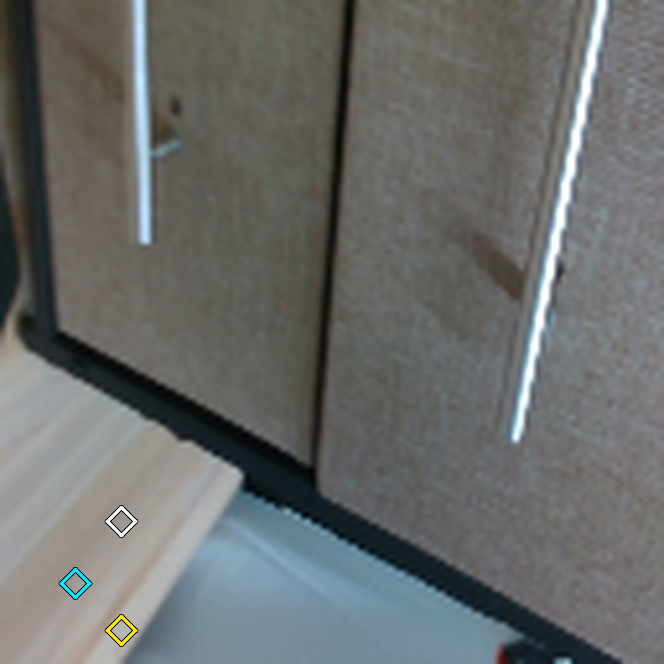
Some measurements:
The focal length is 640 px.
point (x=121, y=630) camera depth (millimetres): 643
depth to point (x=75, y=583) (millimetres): 561
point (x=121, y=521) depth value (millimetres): 608
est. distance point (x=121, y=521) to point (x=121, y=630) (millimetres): 96
